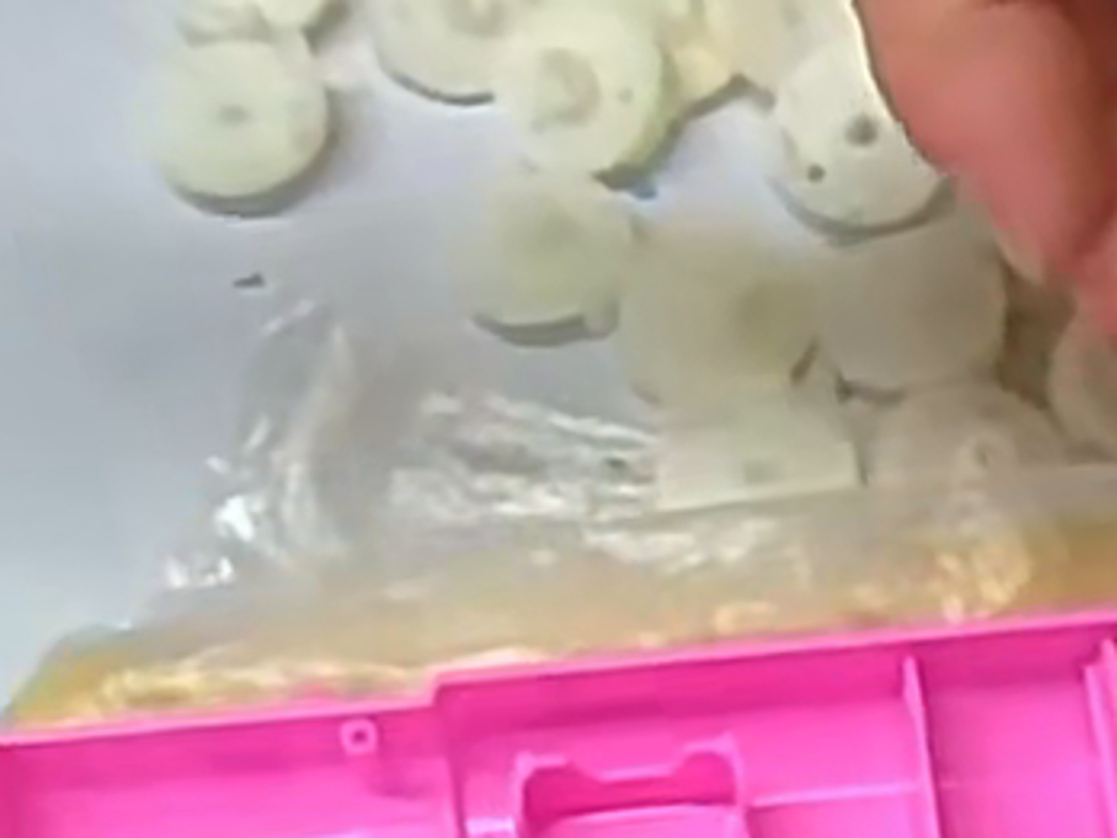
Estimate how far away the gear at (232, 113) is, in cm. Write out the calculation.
Edges: (152, 123), (335, 123)
Real size ≈ 2.3 cm
Size in pixels = 335 - 152 = 183 px
Focal length ≈ 2370 px
Distance from the camera = focal length · real size / size in pixels = 2370 · 2.3 / 183 = 29.8 cm
